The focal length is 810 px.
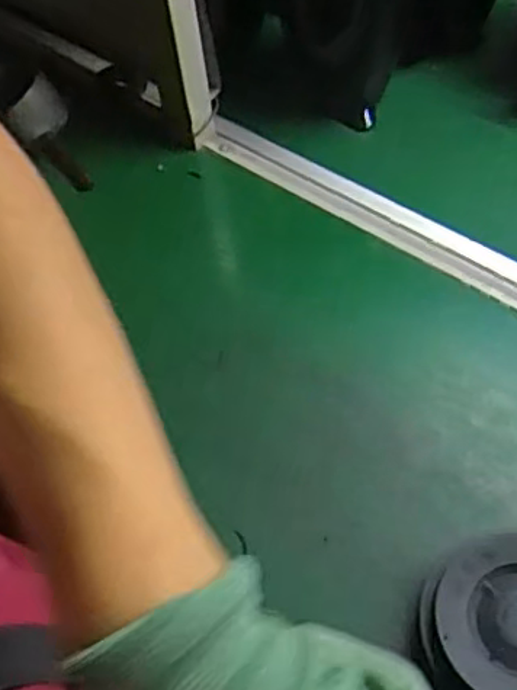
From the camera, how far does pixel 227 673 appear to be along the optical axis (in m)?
0.218

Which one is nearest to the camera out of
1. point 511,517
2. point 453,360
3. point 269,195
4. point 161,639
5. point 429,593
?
point 161,639

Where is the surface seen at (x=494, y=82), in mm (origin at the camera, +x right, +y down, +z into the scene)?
(241, -268, 823)

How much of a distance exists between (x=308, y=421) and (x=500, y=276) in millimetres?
207

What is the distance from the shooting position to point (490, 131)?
81.7 centimetres

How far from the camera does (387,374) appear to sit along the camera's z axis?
0.630m

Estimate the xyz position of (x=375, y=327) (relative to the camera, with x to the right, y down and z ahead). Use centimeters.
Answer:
(9.5, -1.4, 65.9)

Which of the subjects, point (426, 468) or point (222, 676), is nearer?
point (222, 676)

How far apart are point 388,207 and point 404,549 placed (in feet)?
1.084

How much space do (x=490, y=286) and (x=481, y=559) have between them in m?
0.260

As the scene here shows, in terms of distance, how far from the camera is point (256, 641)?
23.1cm

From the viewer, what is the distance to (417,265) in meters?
0.695

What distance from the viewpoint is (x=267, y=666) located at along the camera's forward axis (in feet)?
0.744

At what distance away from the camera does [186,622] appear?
21.7cm

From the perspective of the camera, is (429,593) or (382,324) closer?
(429,593)

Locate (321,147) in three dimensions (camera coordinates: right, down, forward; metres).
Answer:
(0.063, -0.197, 0.810)

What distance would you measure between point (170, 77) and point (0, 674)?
0.606 metres

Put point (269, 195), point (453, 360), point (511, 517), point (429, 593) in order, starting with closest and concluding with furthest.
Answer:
point (429, 593), point (511, 517), point (453, 360), point (269, 195)

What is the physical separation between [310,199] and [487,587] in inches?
15.53

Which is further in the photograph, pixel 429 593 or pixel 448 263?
pixel 448 263

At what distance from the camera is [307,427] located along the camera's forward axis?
0.613 metres

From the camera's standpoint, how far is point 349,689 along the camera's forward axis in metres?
0.232
